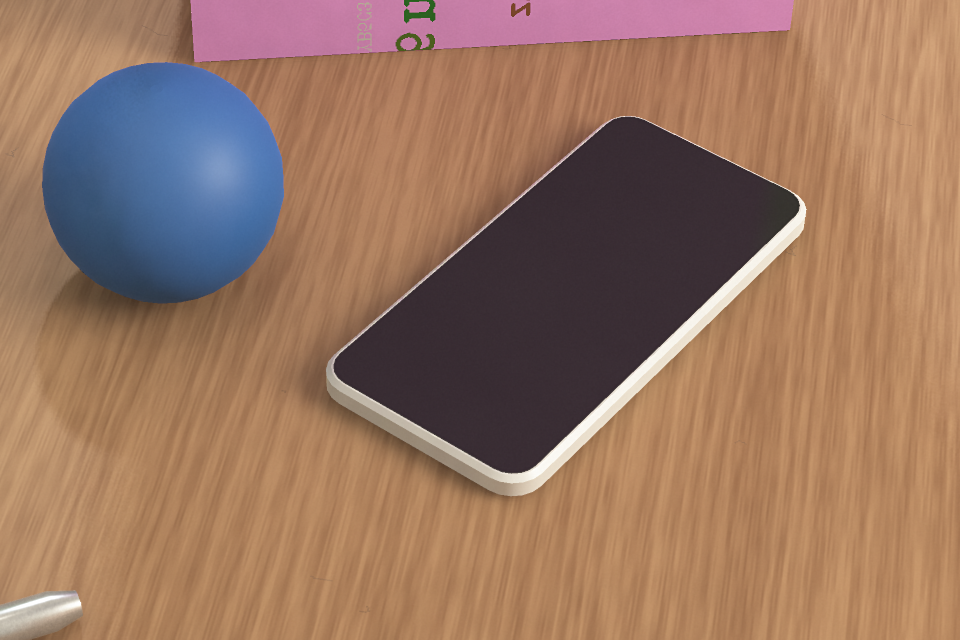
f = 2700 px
The image puts the phone near (x=565, y=304) at a depth of 755 millimetres.
The distance from the camera to pixel (x=527, y=234) is 775 millimetres.
A straight line from pixel (x=697, y=259) to pixel (x=361, y=377) would be 106 millimetres long.
